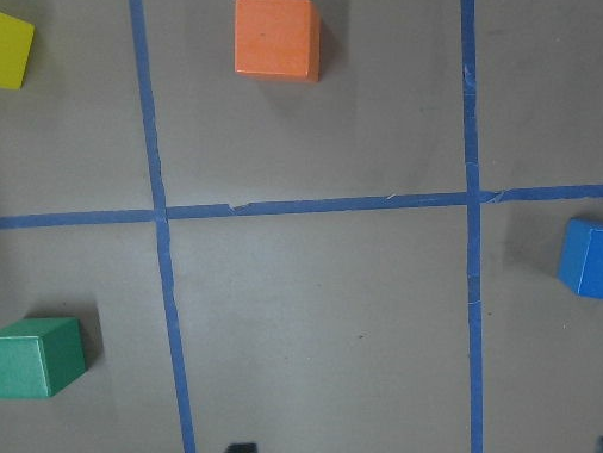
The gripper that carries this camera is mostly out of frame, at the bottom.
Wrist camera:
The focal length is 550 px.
**Question:** lateral/vertical alignment correction for the yellow block at pixel column 16, row 32
**Answer:** left 27.4 centimeters, then up 18.8 centimeters

**Question:** What's the along-axis gap between the gripper tips and the yellow block at pixel column 16, row 32?
**Answer:** 25.3 centimeters

**Question:** What lateral offset do the fingertips have to make up to be aligned with the green block at pixel column 39, row 348?
**Answer:** left 26.5 centimeters

**Question:** find the forward offset of the green block at pixel column 39, row 348 from the fingertips along the gripper's axis
**Answer:** 24.3 centimeters

